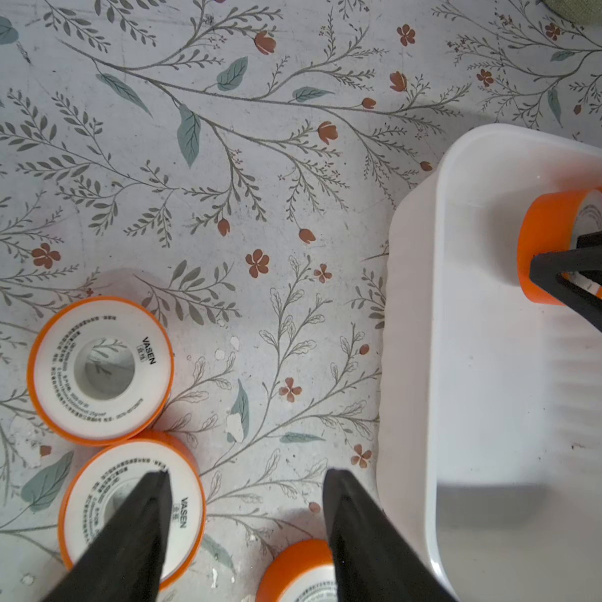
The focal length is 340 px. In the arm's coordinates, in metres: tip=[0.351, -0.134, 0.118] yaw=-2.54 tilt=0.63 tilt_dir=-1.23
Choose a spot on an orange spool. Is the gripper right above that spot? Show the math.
Orange spool: pixel (568, 214)
Going straight down, the gripper lands at: (224, 412)
Offset right in the picture ≈ 0.198 m
Offset up in the picture ≈ 0.108 m
Picture right, in the arm's axes = (cos(yaw), sin(yaw)) = (cos(-2.54), sin(-2.54)) = (-0.824, -0.566)
Picture up, in the arm's axes = (-sin(yaw), cos(yaw)) = (0.566, -0.824)
Move = offset right × picture right + offset up × picture up = 0.198 × (-0.824, -0.566) + 0.108 × (0.566, -0.824) = (-0.102, -0.201) m
Goal = tip + move = (0.351, -0.134) + (-0.102, -0.201) = (0.249, -0.335) m
Distance to move = √((-0.102)² + (-0.201)²) = 0.225 m
Lined up (within 0.02 m)? 0.225 ≥ 0.02, so no
